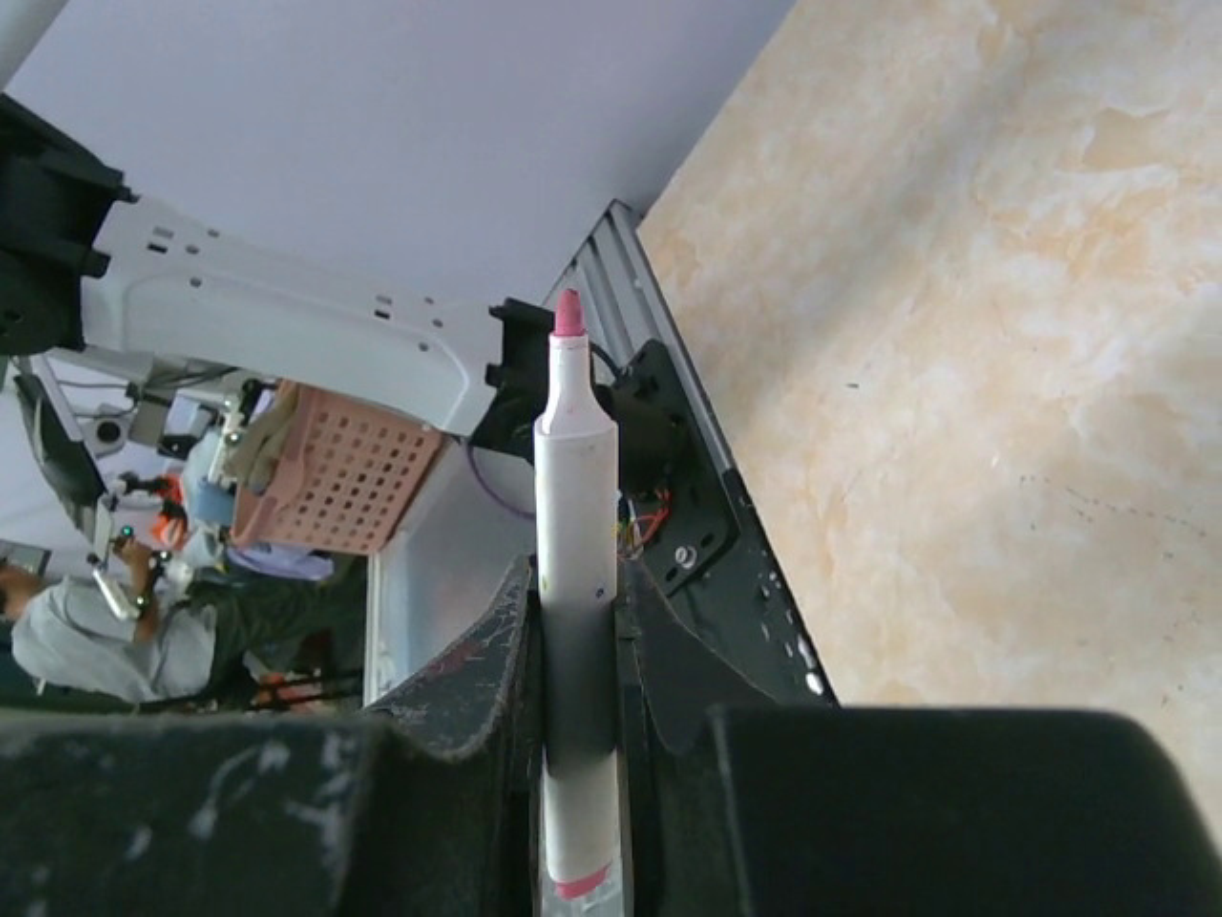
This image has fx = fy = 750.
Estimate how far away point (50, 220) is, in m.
0.324
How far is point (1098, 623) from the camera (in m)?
0.268
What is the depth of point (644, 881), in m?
0.061
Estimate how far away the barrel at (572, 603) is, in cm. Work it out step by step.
Actual size ≈ 1.1 cm
Endpoints: (541, 604), (611, 603)
Size in the image = √((611 − 541)² + (604 − 603)²) = 70 px
Distance from the camera = focal length × actual size / size in the image = 750 × 1.1 / 70 = 11.8 cm
